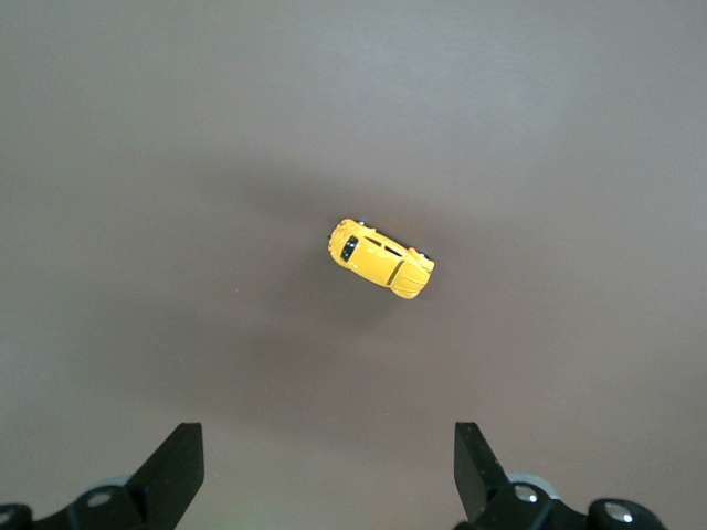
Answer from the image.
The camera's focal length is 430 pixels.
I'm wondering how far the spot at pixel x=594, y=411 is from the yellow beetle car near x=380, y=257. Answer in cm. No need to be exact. 31
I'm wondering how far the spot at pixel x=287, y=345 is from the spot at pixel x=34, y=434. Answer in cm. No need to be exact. 36
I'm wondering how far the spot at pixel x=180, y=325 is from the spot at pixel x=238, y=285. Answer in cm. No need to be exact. 9
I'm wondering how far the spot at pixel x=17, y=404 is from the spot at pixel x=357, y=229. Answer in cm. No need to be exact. 48
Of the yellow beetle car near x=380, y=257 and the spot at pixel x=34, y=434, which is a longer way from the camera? spot at pixel x=34, y=434
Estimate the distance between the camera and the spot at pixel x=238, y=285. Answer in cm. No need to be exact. 46
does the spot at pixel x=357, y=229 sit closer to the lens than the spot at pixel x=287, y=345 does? Yes
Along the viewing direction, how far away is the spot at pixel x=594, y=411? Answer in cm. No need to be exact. 48
